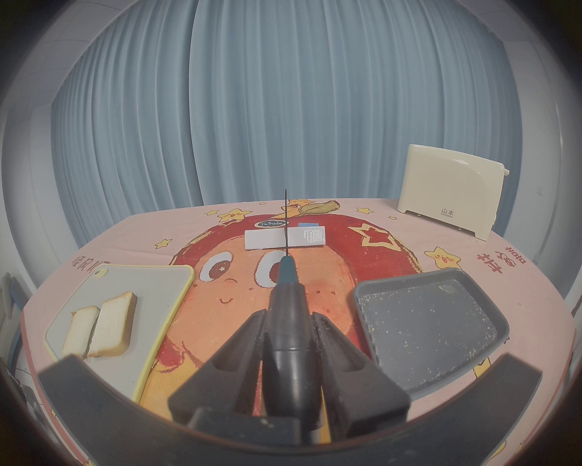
Query: Give me the range from the camera to the spot at pixel 365,255.
(1) 8 inches (2) 2 inches (3) 4 inches
Result: 1
Query: How do the spot at pixel 165,289 and the spot at pixel 319,89 compare, which is closer to the camera?
(1) the spot at pixel 319,89 (2) the spot at pixel 165,289
Result: 2
Query: Please compute the straight-line distance between the spot at pixel 282,183 and the spot at pixel 415,209.
(1) 15 inches (2) 28 inches
Result: 2
Query: I want to know how far the spot at pixel 408,290 is from the camera.
(1) 5 inches (2) 9 inches
Result: 1
